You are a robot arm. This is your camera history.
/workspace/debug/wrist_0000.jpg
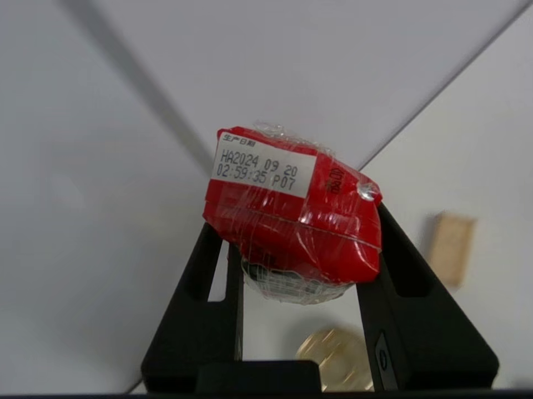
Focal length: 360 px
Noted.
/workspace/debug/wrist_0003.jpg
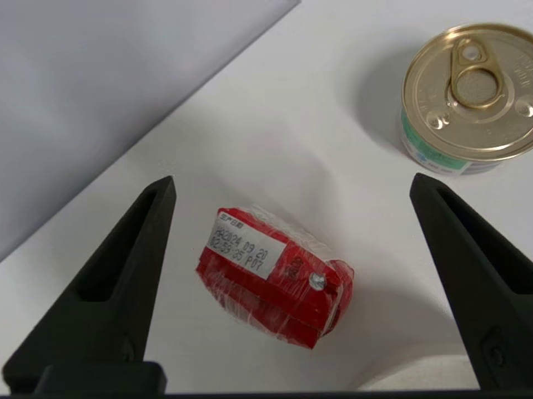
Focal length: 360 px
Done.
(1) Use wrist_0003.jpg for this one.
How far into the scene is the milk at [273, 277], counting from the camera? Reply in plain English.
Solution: About 11.6 cm from the camera.
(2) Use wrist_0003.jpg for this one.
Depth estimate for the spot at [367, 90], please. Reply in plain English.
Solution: About 21.4 cm.
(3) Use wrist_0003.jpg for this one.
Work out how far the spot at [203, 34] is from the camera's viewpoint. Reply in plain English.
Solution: Its depth is about 21.2 cm.
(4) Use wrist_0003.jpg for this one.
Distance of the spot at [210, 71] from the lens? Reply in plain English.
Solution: That's 24.2 cm.
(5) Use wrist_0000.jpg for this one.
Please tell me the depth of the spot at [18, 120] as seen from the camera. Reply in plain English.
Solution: It's 46.4 cm away.
